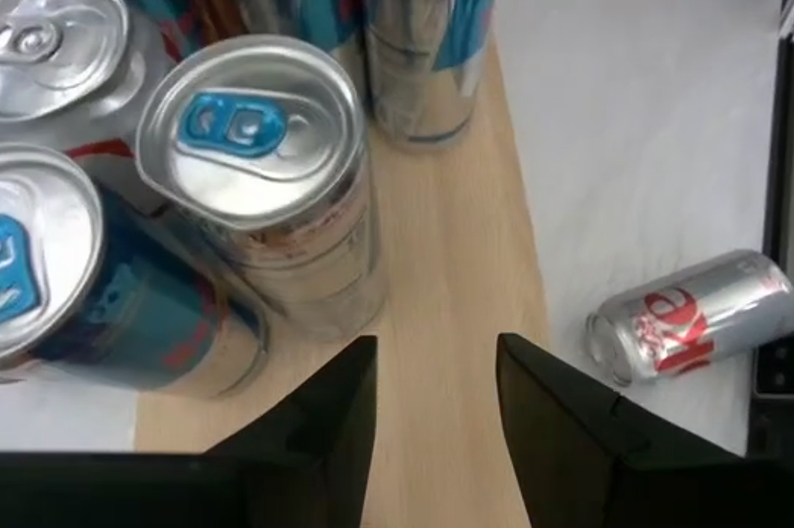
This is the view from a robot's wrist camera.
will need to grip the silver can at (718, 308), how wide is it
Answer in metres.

Approximately 0.061 metres.

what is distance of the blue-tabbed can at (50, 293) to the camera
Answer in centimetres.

Approximately 10.4 centimetres.

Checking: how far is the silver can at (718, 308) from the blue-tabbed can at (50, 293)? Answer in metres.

Approximately 0.351 metres.

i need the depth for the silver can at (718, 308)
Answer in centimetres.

Approximately 31.1 centimetres.

